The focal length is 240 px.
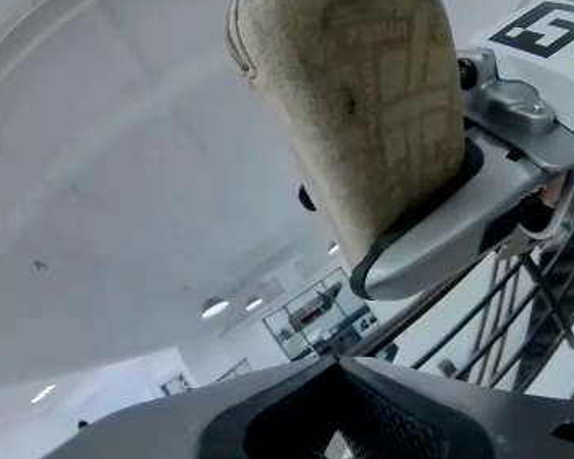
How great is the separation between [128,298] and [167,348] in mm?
1716

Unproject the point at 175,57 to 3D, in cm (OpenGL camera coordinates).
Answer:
(-115.1, 167.0, -210.6)

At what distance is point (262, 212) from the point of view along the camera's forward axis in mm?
5204

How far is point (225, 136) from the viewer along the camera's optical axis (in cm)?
335.2

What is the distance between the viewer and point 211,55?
226.8 centimetres

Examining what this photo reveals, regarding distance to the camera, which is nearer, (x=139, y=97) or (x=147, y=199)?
(x=139, y=97)

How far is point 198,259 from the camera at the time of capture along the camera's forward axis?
203.48 inches

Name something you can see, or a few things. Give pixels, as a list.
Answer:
- pouch [361,102]

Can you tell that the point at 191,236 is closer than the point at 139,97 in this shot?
No

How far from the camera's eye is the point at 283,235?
644.0cm

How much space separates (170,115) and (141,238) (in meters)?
2.180

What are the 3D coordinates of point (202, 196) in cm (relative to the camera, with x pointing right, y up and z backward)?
(-138.9, 54.3, -403.5)

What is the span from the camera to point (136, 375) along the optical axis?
5.713 meters

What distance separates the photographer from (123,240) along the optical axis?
3699 millimetres

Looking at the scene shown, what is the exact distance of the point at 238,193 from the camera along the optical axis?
14.465 ft

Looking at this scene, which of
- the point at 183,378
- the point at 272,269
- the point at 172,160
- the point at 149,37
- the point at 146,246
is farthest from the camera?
the point at 272,269

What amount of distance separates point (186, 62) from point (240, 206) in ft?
9.083

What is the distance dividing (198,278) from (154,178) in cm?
309.1
